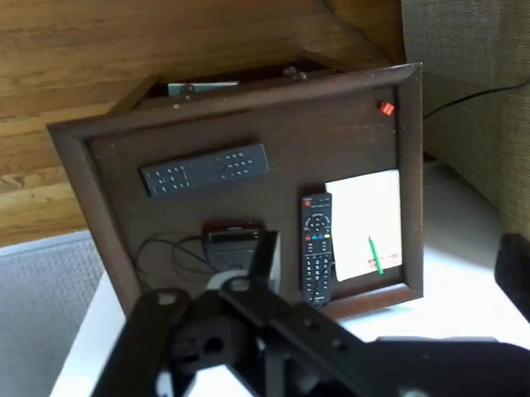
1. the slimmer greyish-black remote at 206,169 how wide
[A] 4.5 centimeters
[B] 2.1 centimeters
[A] 4.5 centimeters
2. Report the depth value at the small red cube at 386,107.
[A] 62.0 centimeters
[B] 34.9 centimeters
[A] 62.0 centimeters
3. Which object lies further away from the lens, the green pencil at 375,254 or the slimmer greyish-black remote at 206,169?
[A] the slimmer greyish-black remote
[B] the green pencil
[B] the green pencil
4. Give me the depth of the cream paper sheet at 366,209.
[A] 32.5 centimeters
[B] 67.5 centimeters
[B] 67.5 centimeters
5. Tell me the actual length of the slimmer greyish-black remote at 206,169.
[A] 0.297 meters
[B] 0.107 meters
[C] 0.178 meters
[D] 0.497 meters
[C] 0.178 meters
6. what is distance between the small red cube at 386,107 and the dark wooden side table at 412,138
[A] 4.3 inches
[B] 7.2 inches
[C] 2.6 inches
[C] 2.6 inches
